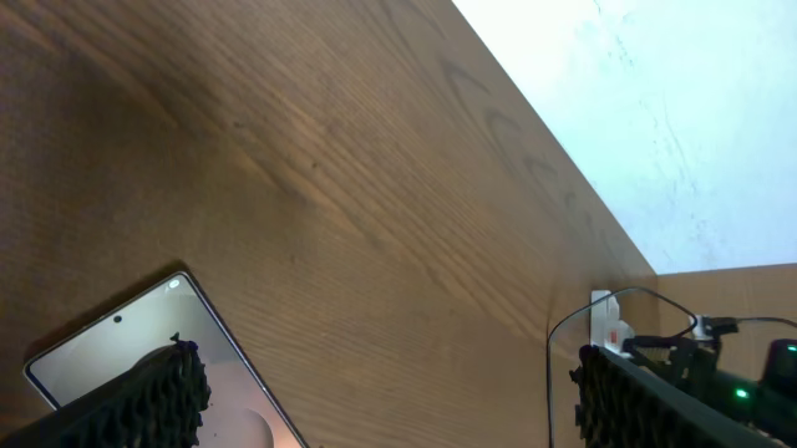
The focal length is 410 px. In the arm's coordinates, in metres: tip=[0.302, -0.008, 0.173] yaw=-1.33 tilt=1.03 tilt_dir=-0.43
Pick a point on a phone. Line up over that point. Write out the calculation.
Phone: at (244, 418)
Spot straight below the gripper: (152, 348)
Offset right in the image ≈ 0.057 m
Offset up in the image ≈ -0.041 m
Image right, in the arm's axes = (cos(yaw), sin(yaw)) = (cos(-1.33), sin(-1.33)) = (0.238, -0.971)
Image up, in the arm's axes = (-sin(yaw), cos(yaw)) = (0.971, 0.238)
Move = offset right × image right + offset up × image up = 0.057 × (0.238, -0.971) + (-0.041) × (0.971, 0.238) = (-0.026, -0.065) m
New position = tip + move = (0.302, -0.008) + (-0.026, -0.065) = (0.276, -0.073) m
Length of the move = √((-0.026)² + (-0.065)²) = 0.070 m
Lined up before moving (within 0.02 m)? 0.070 ≥ 0.02, so no
